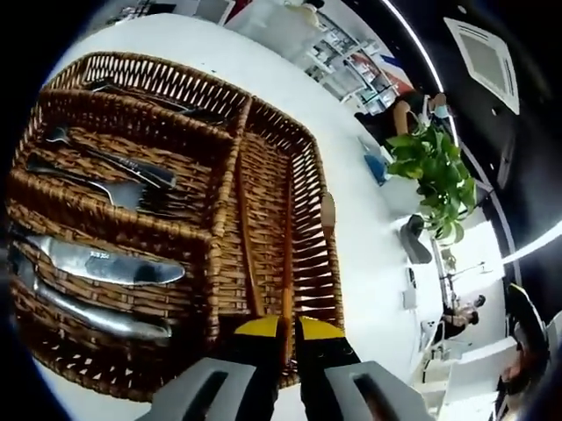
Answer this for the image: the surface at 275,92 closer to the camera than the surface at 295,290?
no
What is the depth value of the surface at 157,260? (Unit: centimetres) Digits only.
9.5
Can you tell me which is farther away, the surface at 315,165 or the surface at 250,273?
surface at 315,165
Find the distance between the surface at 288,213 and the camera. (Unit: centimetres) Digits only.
19.3
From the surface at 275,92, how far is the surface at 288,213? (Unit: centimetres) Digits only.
30.7
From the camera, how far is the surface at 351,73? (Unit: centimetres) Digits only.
171.0
